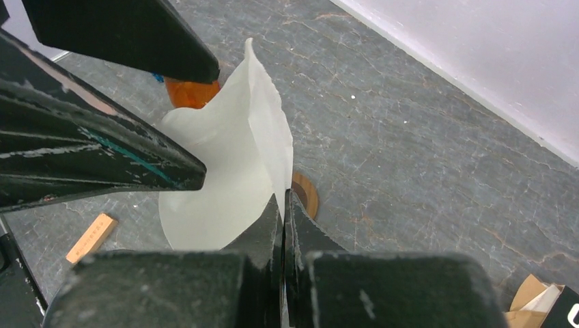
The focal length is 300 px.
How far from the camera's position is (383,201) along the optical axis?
440 mm

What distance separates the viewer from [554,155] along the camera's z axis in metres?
0.461

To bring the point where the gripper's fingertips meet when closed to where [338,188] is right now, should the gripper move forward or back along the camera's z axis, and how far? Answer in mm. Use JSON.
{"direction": "forward", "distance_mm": 302}

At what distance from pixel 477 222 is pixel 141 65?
464 millimetres

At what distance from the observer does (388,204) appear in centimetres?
43.9

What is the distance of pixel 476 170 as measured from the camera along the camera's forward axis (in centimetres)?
45.5

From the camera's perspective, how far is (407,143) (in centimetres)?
47.8

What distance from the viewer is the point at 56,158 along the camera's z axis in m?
0.085

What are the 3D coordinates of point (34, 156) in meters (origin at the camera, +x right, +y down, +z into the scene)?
(-0.071, -0.002, 0.082)

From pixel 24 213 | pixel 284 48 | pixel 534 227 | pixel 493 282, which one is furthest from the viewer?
pixel 284 48

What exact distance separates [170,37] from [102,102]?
63 millimetres

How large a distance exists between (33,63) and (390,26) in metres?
0.623

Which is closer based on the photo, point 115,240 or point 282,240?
point 282,240

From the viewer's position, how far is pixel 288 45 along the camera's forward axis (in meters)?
0.573

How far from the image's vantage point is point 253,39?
0.583 meters

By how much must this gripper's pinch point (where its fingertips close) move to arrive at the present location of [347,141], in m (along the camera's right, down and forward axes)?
(0.098, -0.055, 0.334)

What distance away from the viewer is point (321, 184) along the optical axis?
1.493 feet

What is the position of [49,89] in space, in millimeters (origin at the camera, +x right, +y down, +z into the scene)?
(-54, -17, 67)

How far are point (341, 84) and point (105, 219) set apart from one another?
1.444ft

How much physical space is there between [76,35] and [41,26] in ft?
0.042

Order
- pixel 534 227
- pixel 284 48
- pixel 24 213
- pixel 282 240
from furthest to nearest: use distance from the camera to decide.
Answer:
1. pixel 284 48
2. pixel 24 213
3. pixel 534 227
4. pixel 282 240

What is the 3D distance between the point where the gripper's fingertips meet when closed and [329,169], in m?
0.323

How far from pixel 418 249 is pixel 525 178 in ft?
0.683

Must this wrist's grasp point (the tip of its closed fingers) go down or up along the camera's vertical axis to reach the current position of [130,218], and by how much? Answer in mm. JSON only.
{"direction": "down", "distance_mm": 64}

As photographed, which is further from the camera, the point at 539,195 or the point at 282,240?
the point at 539,195

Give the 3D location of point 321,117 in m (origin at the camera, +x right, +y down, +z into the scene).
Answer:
(0.058, -0.081, 0.504)

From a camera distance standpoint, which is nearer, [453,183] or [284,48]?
[453,183]
